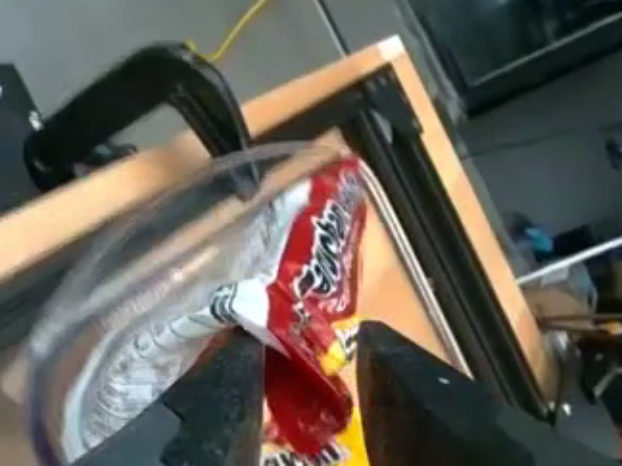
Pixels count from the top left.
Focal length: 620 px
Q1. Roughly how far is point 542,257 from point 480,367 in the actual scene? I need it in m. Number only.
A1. 2.97

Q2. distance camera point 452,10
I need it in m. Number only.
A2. 3.30

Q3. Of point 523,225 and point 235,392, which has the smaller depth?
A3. point 235,392

